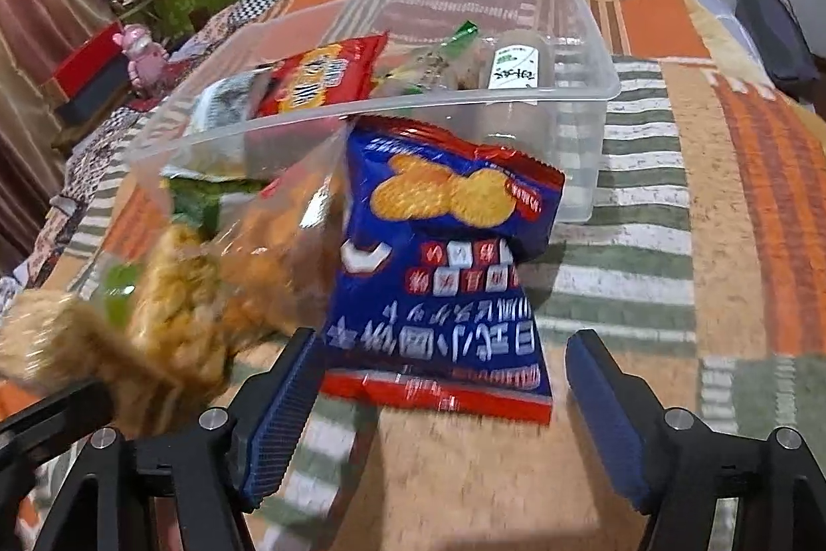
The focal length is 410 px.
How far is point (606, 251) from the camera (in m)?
0.168
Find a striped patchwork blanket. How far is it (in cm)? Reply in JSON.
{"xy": [745, 269], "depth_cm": 14.5}
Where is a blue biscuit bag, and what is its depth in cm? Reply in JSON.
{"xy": [430, 323], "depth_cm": 12.5}
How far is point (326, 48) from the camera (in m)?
0.235
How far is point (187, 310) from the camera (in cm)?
15.0
